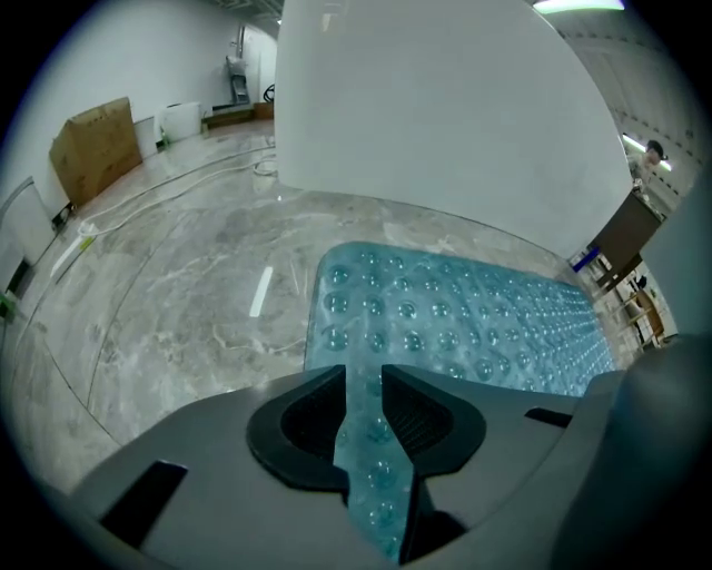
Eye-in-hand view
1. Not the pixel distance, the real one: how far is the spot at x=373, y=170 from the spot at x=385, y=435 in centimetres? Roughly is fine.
42 cm
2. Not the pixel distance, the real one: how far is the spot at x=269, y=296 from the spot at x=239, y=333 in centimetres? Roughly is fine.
5 cm
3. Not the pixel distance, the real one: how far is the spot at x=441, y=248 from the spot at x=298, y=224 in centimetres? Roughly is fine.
26 cm
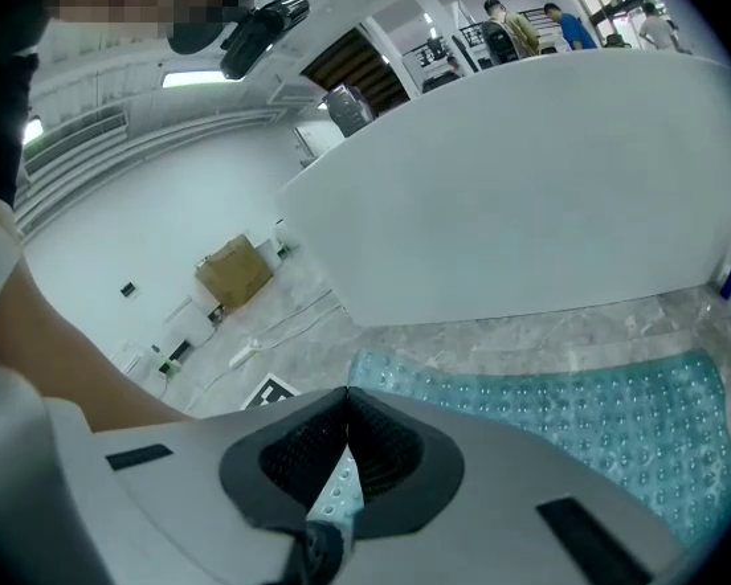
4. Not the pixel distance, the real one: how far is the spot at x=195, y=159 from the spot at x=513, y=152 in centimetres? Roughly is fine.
394 cm
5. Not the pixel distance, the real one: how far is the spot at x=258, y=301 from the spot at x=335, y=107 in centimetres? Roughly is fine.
336 cm
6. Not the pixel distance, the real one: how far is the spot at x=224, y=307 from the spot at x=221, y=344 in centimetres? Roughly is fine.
132 cm
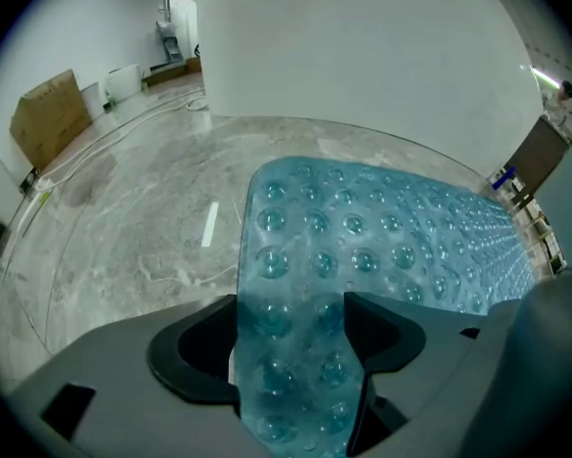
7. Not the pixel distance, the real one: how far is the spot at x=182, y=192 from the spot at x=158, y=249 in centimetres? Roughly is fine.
7 cm
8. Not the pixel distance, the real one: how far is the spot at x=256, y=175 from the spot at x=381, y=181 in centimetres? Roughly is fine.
18 cm
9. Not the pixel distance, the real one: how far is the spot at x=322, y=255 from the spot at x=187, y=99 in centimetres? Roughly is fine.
67 cm
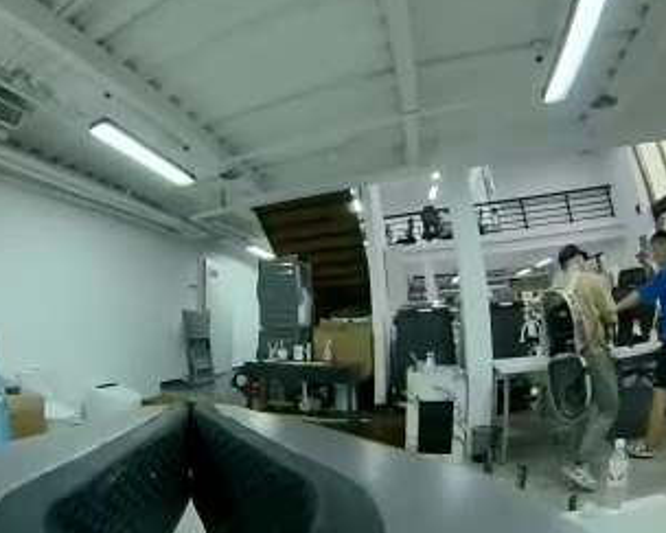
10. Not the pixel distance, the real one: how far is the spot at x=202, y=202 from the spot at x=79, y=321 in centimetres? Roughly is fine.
222 cm
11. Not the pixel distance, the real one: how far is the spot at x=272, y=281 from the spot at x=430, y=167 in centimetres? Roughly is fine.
209 cm
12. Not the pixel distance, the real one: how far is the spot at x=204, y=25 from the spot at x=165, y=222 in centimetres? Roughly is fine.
269 cm
